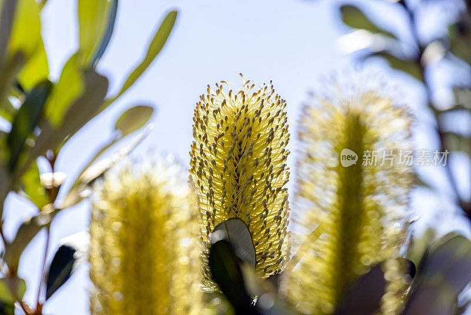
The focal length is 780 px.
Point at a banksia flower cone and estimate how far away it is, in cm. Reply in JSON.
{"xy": [244, 167], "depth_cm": 46.6}
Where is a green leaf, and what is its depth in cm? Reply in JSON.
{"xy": [149, 54], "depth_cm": 43.7}
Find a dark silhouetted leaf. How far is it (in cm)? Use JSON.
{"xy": [26, 120], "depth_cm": 40.0}
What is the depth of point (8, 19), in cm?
39.9
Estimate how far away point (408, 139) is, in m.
0.350
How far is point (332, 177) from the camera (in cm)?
33.4
